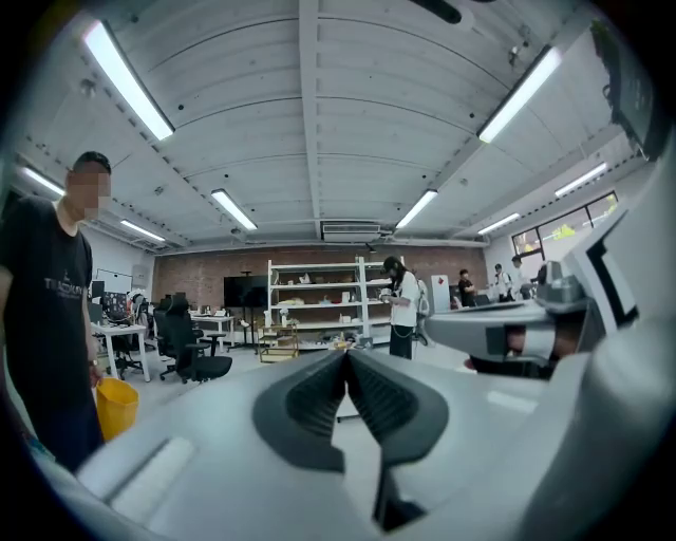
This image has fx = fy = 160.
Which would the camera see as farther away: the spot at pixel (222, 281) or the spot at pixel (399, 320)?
The spot at pixel (222, 281)
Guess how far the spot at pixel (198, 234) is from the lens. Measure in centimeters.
326 cm
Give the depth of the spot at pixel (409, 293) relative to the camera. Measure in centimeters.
159 cm
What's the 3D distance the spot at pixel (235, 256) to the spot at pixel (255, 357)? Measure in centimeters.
256 cm
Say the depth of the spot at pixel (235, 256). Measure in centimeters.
367 cm
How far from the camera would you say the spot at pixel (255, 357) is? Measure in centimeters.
262 cm
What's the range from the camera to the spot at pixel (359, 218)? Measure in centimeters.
343 cm
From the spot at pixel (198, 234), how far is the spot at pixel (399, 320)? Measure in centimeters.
489 cm
